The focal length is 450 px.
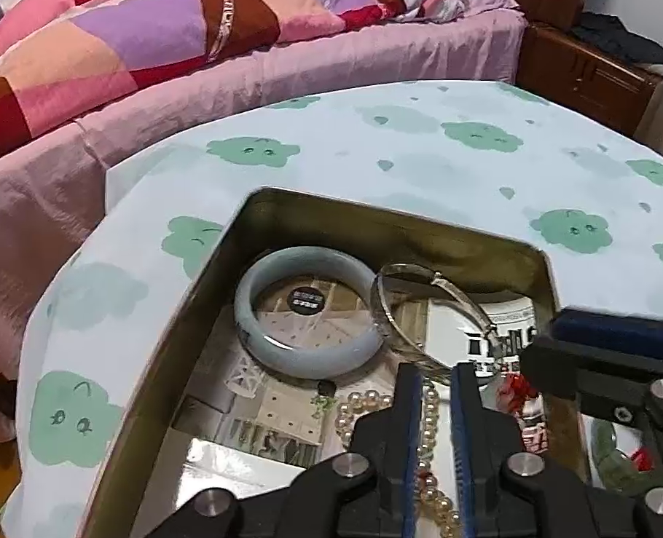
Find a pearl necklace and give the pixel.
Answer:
(448, 509)

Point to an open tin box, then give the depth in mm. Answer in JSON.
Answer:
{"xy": [394, 220], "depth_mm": 210}

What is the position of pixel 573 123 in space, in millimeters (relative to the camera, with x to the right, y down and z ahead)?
(237, -149, 386)

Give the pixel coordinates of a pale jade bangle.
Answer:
(251, 320)

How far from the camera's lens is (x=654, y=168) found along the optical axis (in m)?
0.344

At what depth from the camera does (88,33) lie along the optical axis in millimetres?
620

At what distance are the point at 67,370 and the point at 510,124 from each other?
1.253 feet

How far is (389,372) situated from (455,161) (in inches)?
7.54

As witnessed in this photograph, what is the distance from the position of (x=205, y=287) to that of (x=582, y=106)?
5.180 ft

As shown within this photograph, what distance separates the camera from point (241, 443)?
0.536 feet

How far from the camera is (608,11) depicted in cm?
134.2

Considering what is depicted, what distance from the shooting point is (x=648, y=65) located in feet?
3.802

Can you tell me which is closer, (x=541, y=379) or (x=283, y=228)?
(x=541, y=379)

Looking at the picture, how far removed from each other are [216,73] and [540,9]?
1297 millimetres

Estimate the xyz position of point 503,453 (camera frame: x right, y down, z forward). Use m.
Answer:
(0.033, 0.038, 0.080)

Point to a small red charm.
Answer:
(517,393)

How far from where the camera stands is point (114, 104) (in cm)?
65.8

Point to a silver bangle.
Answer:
[386,320]

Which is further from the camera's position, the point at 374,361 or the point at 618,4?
the point at 618,4

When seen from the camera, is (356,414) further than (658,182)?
No

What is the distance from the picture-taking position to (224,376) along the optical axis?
7.30 inches

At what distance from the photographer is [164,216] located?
250 mm
